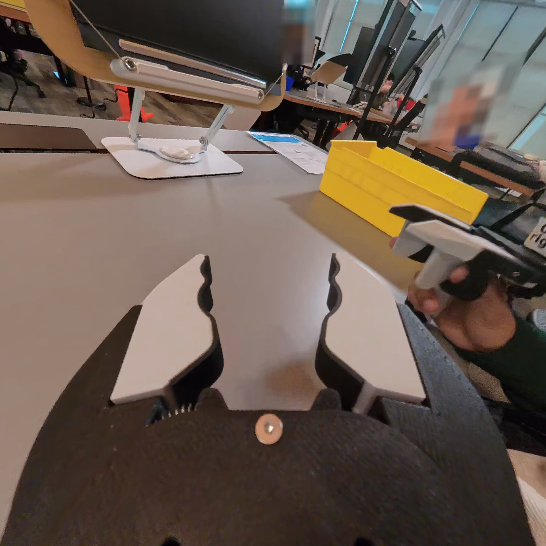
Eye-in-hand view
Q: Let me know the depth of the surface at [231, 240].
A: 312 millimetres
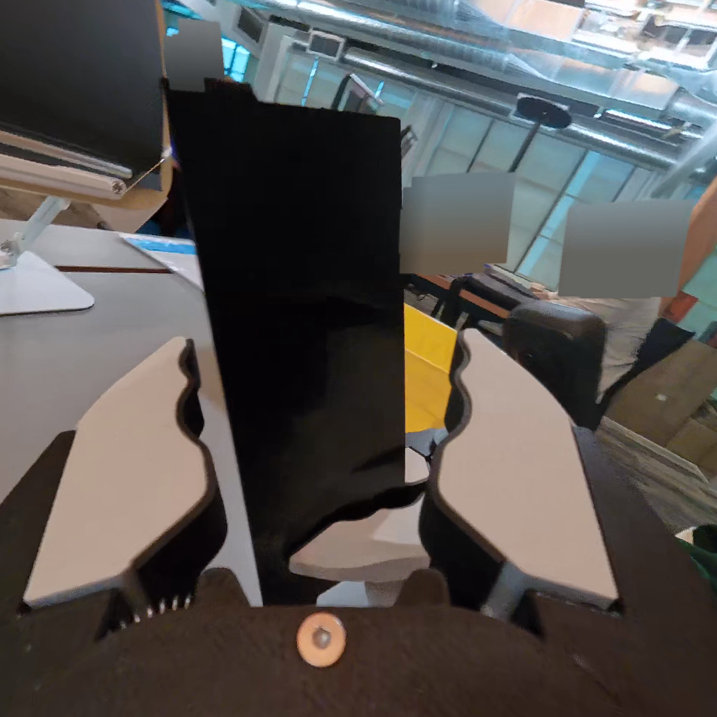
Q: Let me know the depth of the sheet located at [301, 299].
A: 131 millimetres
